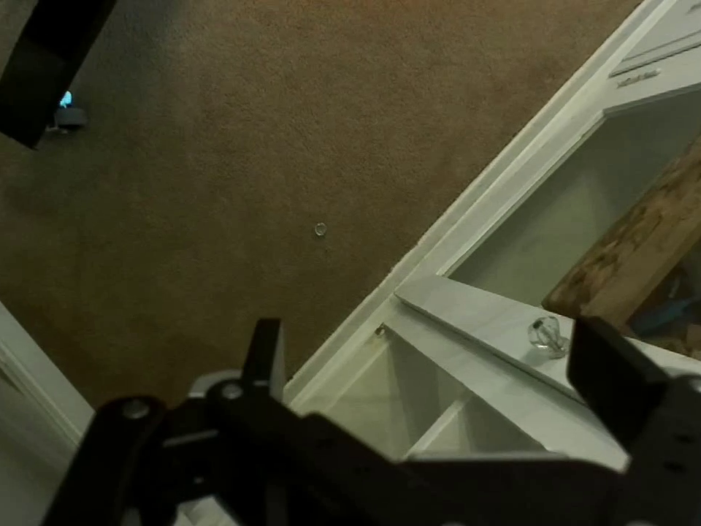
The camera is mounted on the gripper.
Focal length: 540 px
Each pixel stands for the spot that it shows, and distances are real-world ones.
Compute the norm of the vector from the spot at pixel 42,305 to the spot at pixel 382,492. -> About 949 mm.
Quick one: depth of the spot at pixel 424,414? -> Its depth is about 884 mm.
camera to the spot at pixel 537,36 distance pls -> 937 mm.
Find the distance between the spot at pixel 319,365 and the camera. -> The depth is 902 mm.
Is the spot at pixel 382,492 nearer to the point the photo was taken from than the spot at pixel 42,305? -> yes
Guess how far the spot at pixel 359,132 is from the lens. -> I'd estimate 911 mm.
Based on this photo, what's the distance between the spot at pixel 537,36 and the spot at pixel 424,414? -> Roughly 670 mm in a straight line.
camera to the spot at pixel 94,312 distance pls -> That's 890 mm.
